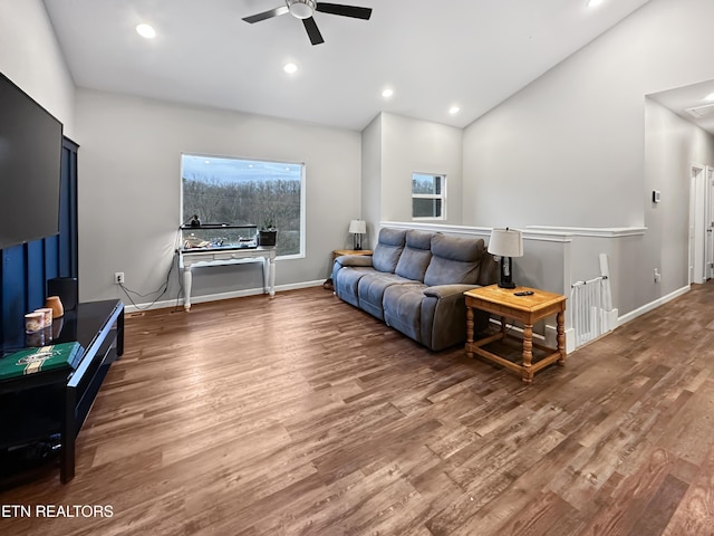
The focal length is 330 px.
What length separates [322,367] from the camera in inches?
109

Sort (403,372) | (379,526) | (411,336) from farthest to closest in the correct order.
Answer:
(411,336) > (403,372) > (379,526)

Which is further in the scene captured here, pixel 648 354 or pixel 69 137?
pixel 69 137

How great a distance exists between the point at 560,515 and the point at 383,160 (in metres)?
4.95

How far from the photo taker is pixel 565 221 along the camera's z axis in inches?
194

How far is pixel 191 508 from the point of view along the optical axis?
1.44m

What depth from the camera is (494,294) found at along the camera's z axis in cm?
286

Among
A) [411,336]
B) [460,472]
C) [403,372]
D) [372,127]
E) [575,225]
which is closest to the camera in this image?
[460,472]

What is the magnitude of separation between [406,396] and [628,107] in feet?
14.8

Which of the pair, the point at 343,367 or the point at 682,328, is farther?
the point at 682,328

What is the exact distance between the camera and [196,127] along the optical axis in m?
4.61

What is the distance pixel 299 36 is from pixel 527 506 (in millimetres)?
4421

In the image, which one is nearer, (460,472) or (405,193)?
(460,472)

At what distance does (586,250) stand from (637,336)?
102 centimetres

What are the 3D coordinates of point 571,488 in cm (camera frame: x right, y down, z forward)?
(99, 102, 153)

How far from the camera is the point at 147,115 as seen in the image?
4.28 meters

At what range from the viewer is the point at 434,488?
155cm

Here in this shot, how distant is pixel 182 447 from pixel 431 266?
2912 millimetres

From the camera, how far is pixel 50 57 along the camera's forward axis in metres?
3.00

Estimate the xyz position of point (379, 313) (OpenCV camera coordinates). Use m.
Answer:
(0.26, 0.52, 3.81)

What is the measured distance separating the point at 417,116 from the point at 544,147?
2.09 m

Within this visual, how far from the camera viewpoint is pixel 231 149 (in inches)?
191

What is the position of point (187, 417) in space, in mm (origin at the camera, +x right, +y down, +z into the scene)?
(-1074, 946, 2105)
